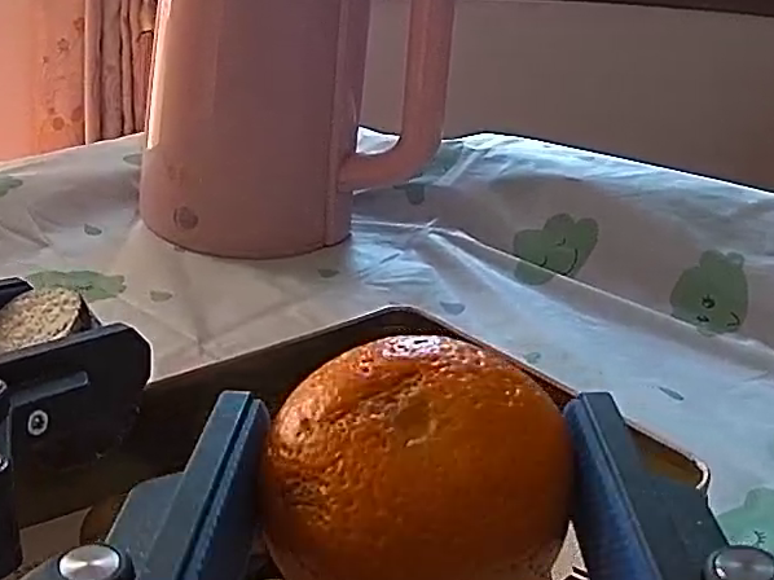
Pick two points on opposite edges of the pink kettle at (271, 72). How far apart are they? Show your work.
Actual size: about 17.4 cm
Opposite edges: (154, 61), (445, 90)
Size in the image = sqrt((445 - 154)^2 + (90 - 61)^2) = 292 px
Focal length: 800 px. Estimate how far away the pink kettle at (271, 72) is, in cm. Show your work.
Distance = focal length * actual size / size in the image = 800 * 17.4 / 292 = 47.7 cm
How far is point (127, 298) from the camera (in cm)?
40.0
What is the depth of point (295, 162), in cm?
46.2
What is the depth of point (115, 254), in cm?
45.3
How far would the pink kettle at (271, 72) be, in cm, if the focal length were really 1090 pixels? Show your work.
Distance = focal length * actual size / size in the image = 1090 * 17.4 / 292 = 65.0 cm
